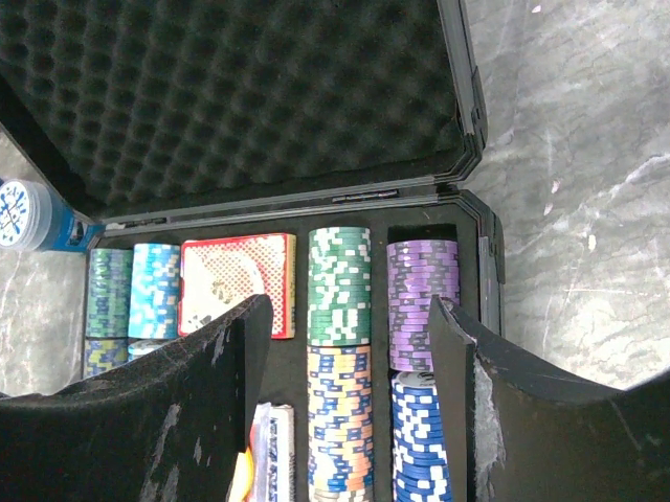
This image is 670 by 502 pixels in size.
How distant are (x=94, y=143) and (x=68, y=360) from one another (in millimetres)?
248

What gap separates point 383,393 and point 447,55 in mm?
181

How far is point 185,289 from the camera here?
0.32 metres

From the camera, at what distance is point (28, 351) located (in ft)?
1.70

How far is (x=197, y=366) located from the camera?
0.09m

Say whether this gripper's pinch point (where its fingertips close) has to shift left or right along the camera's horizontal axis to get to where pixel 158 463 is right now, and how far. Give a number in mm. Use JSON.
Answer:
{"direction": "left", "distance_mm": 32}

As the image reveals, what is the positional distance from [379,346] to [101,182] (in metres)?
0.27

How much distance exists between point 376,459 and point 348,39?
227 millimetres

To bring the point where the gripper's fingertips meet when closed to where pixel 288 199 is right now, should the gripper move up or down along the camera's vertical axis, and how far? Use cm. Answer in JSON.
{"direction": "up", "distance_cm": 5.1}

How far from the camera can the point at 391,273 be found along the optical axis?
246 mm

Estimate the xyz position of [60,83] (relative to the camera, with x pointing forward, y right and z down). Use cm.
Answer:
(32.8, -19.1, -11.7)

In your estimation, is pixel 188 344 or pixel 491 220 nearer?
pixel 188 344

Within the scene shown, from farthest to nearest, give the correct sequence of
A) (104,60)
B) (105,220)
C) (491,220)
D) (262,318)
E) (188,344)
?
(105,220) → (104,60) → (491,220) → (262,318) → (188,344)

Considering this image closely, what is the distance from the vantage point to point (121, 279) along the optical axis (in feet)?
1.19

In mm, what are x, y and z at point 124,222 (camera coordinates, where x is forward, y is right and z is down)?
(374, -167, -23)

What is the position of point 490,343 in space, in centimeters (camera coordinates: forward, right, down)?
(9.5, 3.3, 2.0)

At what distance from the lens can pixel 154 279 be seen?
33.4 cm

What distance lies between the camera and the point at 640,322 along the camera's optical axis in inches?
9.39

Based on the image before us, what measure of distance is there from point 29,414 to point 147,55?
0.951 ft

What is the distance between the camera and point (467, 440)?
89 mm

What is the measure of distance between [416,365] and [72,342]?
1.309 feet

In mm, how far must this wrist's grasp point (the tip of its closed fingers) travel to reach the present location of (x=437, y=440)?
116

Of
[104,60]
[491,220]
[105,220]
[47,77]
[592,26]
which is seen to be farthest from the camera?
[105,220]

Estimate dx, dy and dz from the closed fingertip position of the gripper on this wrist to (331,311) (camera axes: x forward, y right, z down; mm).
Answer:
(107, -7, 16)

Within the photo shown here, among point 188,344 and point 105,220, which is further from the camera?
point 105,220

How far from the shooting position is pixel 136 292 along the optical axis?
33.7 centimetres
